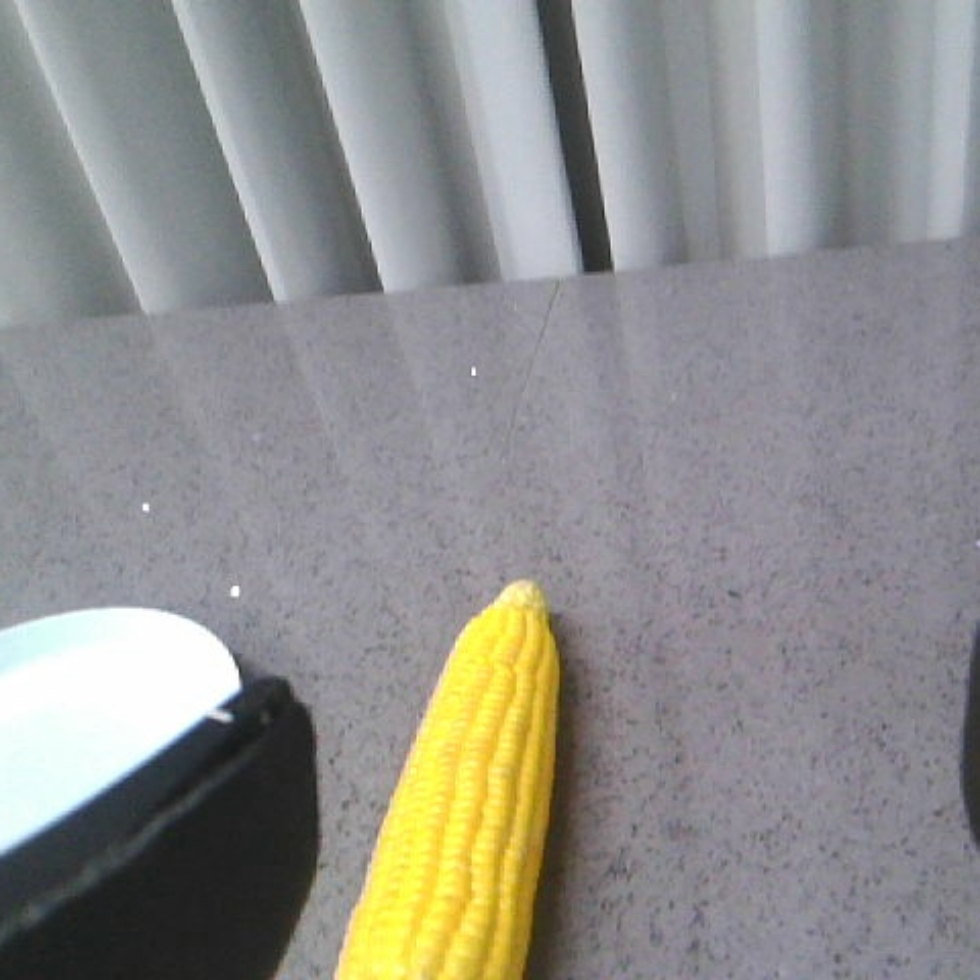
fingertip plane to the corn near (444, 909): 11.3 cm.
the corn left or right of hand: Left.
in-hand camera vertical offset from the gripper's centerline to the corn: Down 13.5 cm.
